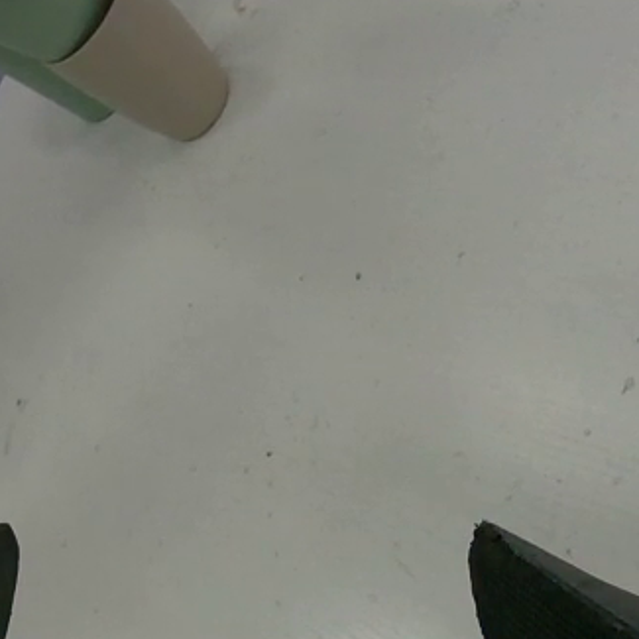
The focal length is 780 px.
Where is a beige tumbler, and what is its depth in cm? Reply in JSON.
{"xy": [144, 61], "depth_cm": 45.0}
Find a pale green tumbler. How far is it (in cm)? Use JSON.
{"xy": [36, 10], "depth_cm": 40.2}
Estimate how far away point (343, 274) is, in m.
0.40
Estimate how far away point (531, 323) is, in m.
0.33
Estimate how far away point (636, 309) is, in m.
0.30
